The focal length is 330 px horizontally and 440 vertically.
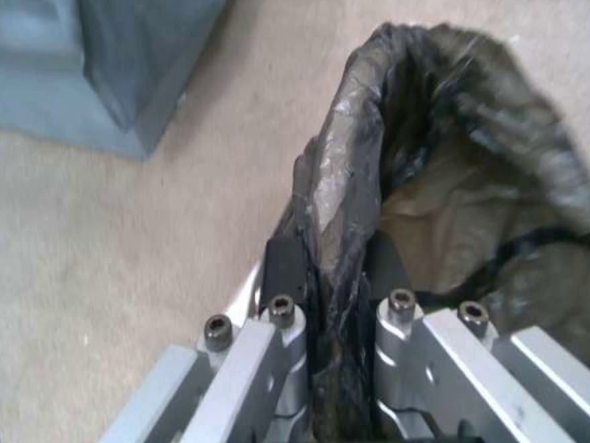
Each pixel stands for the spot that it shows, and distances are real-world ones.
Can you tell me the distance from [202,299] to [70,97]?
30.6cm

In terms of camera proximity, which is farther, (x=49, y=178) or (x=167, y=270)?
(x=49, y=178)

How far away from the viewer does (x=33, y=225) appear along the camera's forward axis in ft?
1.848

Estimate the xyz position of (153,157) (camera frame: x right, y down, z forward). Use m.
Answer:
(-0.260, -0.088, 0.605)

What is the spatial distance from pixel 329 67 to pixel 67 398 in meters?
0.591

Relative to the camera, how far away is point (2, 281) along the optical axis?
1.719 ft

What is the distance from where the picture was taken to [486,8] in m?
0.677

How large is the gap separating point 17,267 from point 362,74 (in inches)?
24.62

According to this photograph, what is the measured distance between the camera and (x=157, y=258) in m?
0.525

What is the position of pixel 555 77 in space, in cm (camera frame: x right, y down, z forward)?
(46.3, -19.2, 58.1)

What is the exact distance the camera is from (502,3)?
68.0 cm

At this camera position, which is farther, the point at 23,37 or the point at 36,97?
the point at 36,97

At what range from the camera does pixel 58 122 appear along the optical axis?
0.565m

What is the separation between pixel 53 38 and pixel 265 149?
1.045ft

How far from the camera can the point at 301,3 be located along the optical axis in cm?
73.8

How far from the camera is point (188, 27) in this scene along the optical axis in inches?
19.73

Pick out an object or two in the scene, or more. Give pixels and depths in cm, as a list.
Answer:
- dark liner bag [339,194]: 11.6 cm

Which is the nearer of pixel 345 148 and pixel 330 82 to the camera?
pixel 345 148
